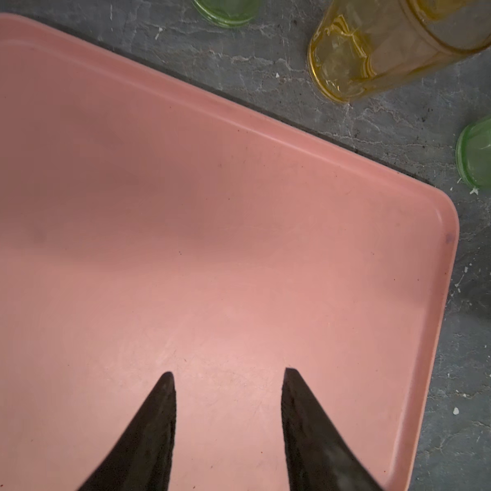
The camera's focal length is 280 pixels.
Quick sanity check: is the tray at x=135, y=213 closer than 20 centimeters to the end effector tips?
yes
